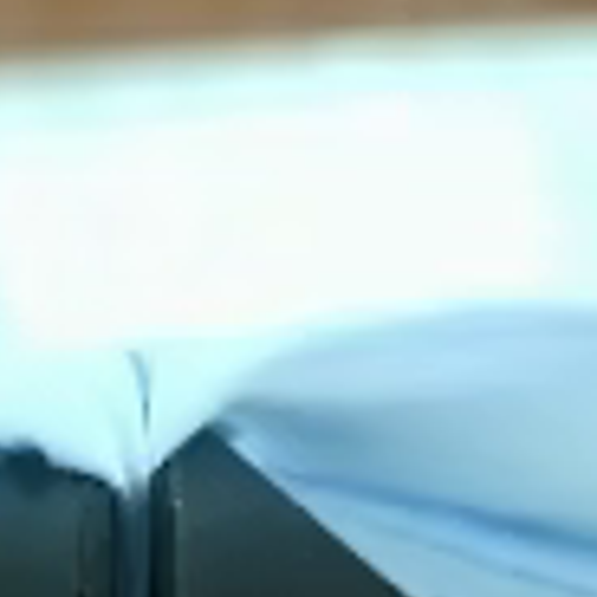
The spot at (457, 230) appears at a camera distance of eight hundred eighty-seven millimetres.
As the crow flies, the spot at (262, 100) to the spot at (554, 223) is one hundred eighty-three millimetres.
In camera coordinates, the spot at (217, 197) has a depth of eight hundred sixty-six millimetres.
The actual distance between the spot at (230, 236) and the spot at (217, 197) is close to twenty-nine millimetres.
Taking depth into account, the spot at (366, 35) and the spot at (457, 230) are one hundred sixty millimetres apart.
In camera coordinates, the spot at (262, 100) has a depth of nine hundred twenty-four millimetres.
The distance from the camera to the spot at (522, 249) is eight hundred eighty-six millimetres.
